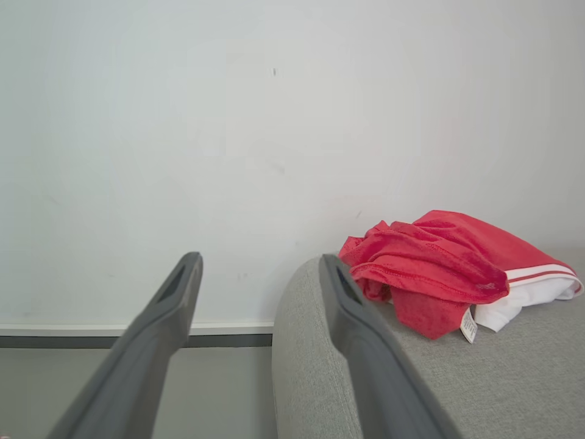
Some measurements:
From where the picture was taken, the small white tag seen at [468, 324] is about 29.1 centimetres away.
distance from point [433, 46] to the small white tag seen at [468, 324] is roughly 43.8 centimetres
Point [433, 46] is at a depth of 51.0 centimetres.
